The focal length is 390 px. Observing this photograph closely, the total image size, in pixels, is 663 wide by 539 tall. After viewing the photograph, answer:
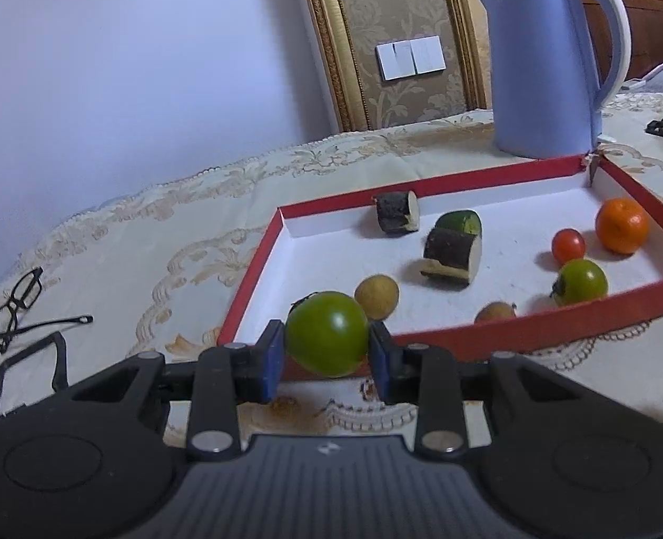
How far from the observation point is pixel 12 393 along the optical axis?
256 mm

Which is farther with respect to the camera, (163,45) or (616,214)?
(163,45)

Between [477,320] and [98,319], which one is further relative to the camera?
[98,319]

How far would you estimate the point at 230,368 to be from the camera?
0.302ft

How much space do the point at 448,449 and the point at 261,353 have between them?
0.063 metres

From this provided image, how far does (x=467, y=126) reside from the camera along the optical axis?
0.572 meters

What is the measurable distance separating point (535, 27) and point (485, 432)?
417 mm

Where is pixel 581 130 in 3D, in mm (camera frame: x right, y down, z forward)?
(302, -160, 381)

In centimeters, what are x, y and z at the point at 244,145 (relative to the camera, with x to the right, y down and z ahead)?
(-22.4, -31.3, 94.9)

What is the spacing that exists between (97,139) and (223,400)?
1.014 meters

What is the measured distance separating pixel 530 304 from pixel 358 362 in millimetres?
146

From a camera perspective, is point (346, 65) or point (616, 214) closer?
point (616, 214)

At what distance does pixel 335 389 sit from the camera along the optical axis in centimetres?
21.8

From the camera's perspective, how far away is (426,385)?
3.38 inches

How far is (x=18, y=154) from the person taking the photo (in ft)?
2.558

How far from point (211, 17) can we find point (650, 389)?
40.39 inches

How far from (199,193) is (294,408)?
45.3cm

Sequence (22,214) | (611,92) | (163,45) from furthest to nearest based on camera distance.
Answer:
(22,214), (163,45), (611,92)

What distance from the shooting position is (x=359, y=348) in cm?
14.2

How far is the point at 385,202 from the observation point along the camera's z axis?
325 mm

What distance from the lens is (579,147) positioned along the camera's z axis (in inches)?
15.41

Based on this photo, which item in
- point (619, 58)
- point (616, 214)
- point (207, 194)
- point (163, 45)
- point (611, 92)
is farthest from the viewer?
point (163, 45)

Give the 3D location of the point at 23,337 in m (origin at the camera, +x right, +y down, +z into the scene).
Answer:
(-0.338, 0.085, 0.331)
